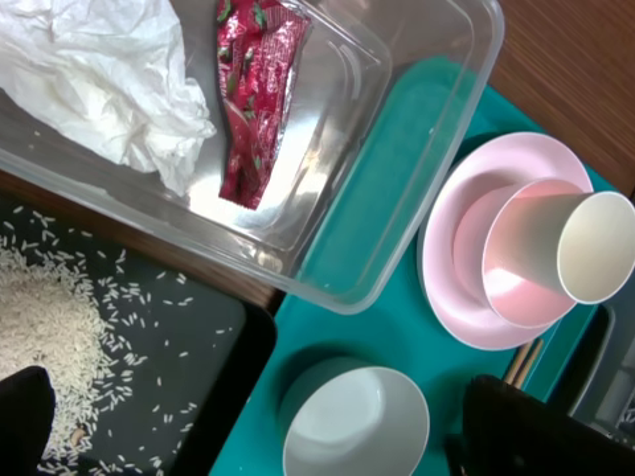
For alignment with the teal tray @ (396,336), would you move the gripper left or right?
right
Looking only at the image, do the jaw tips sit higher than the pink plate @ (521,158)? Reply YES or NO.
NO
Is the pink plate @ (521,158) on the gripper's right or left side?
right
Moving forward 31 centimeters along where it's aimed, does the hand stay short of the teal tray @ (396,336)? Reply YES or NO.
NO
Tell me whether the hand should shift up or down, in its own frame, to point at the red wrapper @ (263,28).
up
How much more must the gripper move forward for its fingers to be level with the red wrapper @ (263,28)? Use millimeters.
about 215 millimeters
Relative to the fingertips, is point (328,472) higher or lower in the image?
lower
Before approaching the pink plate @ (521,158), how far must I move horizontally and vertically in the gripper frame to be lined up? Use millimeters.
222 millimeters to the right / 25 millimeters down
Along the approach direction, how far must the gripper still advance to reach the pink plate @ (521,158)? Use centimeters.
about 28.6 centimeters
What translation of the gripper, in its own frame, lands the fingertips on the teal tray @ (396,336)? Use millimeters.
116 millimeters to the right / 163 millimeters down / 221 millimeters forward
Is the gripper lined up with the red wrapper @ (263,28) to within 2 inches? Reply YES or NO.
NO
